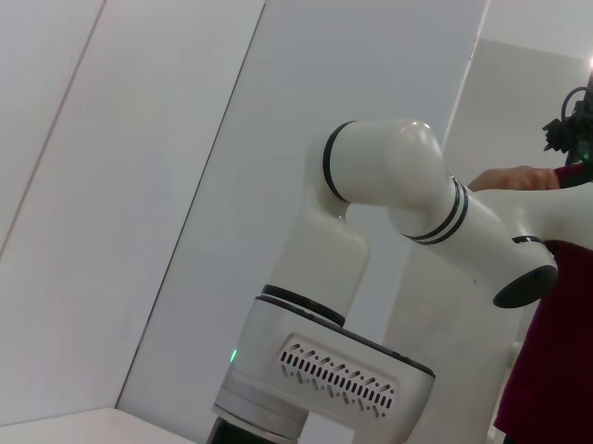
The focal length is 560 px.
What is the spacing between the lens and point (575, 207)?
1.823ft

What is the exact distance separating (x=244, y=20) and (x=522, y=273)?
0.70 m

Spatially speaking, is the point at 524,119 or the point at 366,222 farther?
the point at 524,119

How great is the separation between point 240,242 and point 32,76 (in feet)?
1.56

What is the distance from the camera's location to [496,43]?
80.78 inches

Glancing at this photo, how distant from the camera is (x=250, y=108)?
1.03 m

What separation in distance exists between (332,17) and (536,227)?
0.65 meters

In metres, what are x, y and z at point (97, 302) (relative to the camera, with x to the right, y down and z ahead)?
(-0.280, 0.115, 0.827)

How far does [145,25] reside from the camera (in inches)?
29.51

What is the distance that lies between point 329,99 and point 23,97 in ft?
1.83

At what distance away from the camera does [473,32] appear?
1013 mm

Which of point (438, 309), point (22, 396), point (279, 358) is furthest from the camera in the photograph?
point (438, 309)

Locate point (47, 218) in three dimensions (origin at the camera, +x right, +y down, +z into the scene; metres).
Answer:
(-0.289, -0.007, 0.678)

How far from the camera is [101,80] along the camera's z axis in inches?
27.47

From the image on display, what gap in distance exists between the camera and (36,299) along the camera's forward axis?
70.1 cm

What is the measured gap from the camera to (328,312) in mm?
442

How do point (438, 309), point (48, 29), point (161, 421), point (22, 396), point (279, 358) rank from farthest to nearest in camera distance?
point (438, 309) → point (161, 421) → point (22, 396) → point (48, 29) → point (279, 358)

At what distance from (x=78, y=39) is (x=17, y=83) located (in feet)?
0.33

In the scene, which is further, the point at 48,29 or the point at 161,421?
the point at 161,421

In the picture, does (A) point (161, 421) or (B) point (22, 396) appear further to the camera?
(A) point (161, 421)

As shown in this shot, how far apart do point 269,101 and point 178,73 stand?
0.22m

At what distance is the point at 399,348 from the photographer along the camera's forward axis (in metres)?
1.89

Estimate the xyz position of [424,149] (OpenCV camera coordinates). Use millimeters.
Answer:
(104, -58, 439)
